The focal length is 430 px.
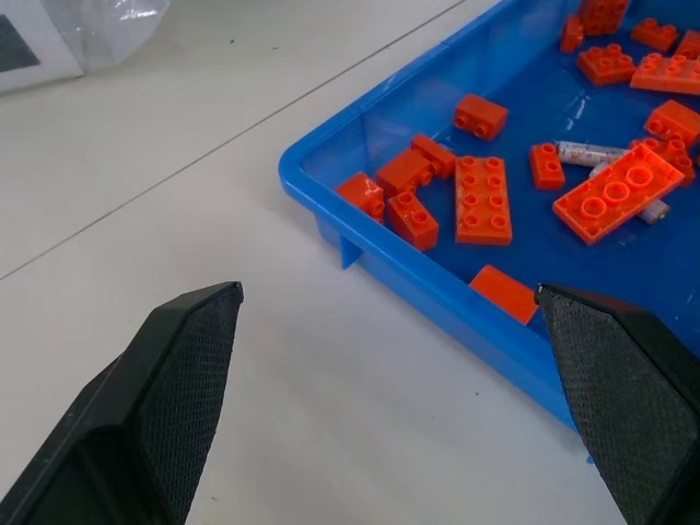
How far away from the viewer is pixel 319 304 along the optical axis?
23.0cm

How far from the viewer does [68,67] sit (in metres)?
0.331

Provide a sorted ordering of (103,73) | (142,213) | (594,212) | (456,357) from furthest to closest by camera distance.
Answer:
(103,73) → (142,213) → (594,212) → (456,357)

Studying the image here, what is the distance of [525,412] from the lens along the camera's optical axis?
19.6cm

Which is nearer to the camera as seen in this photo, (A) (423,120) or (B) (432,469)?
(B) (432,469)

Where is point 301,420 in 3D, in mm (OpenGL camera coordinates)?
(-22, -72, -198)

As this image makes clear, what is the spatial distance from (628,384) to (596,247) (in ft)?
0.627

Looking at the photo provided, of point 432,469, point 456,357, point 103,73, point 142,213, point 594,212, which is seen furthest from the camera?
point 103,73

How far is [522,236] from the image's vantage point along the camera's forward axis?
0.791 feet

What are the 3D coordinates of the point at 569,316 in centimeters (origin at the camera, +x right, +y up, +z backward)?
(4.5, -1.1, -8.8)

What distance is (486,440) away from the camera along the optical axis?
0.626 ft

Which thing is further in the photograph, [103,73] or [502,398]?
[103,73]

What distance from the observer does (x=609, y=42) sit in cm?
33.5

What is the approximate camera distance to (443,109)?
10.96 inches

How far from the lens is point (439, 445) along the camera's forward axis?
190mm

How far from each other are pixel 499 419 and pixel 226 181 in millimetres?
210

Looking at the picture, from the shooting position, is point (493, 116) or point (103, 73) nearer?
point (493, 116)

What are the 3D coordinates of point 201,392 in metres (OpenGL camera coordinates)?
(-0.026, -0.023, -0.077)

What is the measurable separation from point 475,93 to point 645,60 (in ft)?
0.421

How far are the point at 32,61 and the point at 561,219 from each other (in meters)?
0.388

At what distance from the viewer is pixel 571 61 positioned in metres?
0.324

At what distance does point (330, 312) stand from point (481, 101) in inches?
6.92

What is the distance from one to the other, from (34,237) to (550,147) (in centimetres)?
32.1
